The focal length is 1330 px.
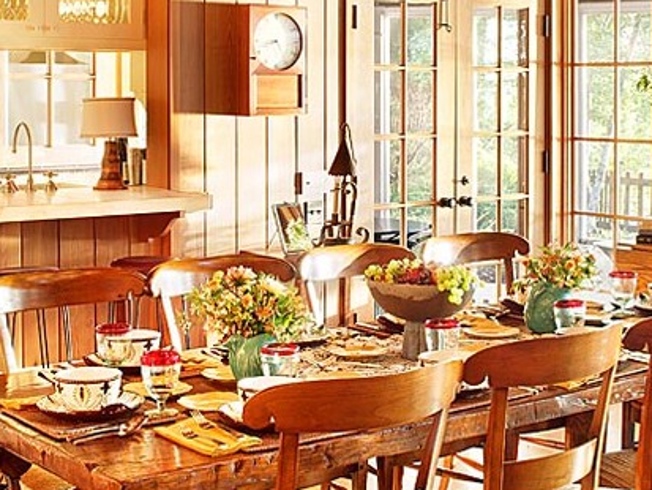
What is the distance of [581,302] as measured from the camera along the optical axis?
4083 millimetres

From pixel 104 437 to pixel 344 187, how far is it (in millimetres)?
3579

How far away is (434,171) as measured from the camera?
7.03m

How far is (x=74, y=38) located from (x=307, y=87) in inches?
46.8

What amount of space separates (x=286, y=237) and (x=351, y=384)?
353cm

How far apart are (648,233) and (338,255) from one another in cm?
250

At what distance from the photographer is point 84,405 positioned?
3.11 meters

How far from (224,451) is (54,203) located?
9.22 feet

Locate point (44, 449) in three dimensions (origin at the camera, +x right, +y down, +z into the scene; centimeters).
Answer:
(-61, 44, 296)

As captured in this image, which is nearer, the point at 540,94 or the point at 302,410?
the point at 302,410

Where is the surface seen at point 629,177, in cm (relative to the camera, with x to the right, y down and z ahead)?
(165, -36, 720)

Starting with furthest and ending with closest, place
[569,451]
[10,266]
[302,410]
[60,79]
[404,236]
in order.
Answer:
[60,79]
[404,236]
[10,266]
[569,451]
[302,410]

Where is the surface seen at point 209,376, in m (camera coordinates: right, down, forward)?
(-0.30, 0.34, 3.53)

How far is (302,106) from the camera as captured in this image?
6406 millimetres

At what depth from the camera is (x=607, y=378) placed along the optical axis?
3.33 m

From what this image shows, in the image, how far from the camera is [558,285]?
13.4 ft

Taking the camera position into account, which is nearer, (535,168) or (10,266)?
(10,266)

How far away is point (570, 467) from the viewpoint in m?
3.25

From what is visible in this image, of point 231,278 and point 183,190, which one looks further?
point 183,190

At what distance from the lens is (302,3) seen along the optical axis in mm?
6510

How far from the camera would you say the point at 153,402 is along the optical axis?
327 centimetres

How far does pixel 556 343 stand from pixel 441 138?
13.3ft

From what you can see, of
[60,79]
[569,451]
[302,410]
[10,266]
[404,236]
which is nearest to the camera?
[302,410]
